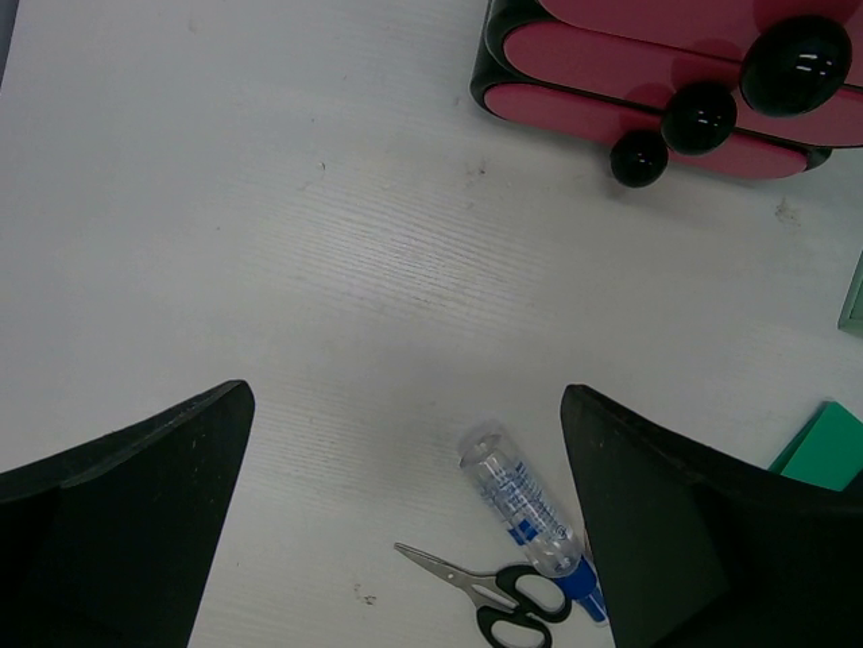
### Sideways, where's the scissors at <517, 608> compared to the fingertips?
Right: 0.063 m.

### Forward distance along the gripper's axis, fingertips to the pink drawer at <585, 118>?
About 0.183 m.

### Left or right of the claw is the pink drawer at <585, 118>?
Right.

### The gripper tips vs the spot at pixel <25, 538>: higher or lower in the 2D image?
Higher.

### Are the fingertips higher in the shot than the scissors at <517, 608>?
Yes.

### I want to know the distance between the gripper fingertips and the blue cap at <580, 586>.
About 0.231 m.

